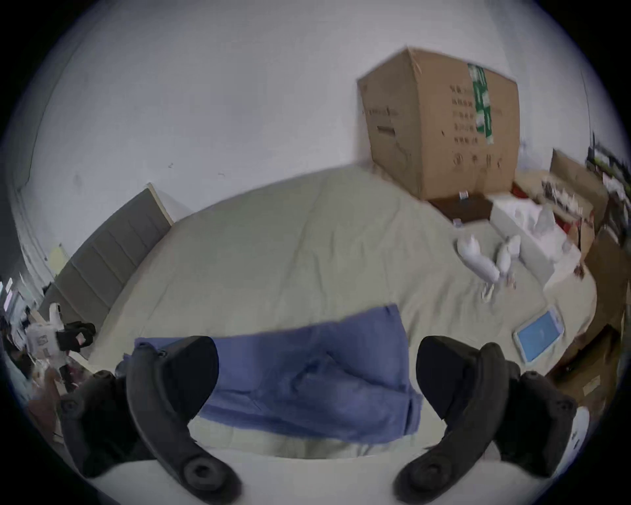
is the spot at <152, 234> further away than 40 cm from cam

yes

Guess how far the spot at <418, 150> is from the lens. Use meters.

0.472 m

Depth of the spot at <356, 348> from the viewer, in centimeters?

25.5 cm

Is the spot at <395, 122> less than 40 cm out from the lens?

no

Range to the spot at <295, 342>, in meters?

0.290 m

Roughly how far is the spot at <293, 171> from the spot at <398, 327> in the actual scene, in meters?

1.038 m

